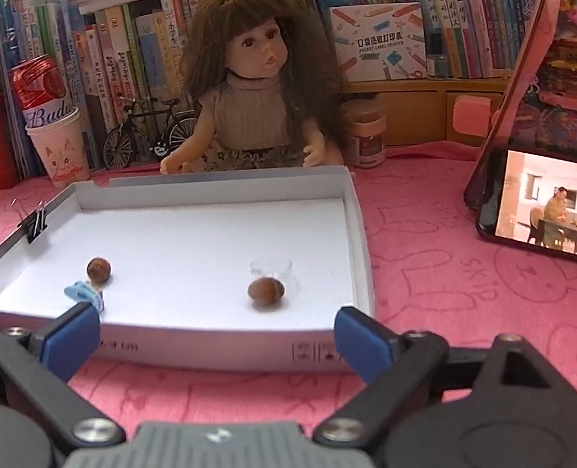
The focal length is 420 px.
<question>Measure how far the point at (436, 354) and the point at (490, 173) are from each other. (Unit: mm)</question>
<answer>293 mm</answer>
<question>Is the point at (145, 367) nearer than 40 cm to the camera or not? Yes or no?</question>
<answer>yes</answer>
